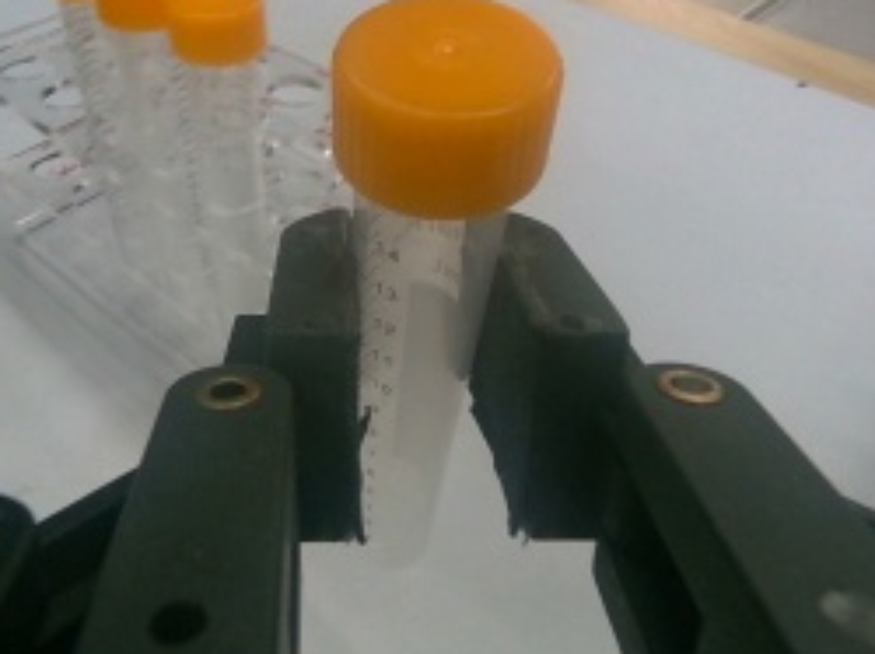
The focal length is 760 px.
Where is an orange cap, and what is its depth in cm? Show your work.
Pixel: (446, 61)
Endpoints: (334, 106), (554, 106)
Size in the image = 554 − 334 = 220 px
Real size ≈ 1.7 cm
Distance = focal length × real size ÷ size in the image = 760 × 1.7 ÷ 220 = 5.9 cm
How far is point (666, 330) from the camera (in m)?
0.261
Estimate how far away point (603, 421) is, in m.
0.077
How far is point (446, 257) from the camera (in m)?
0.071
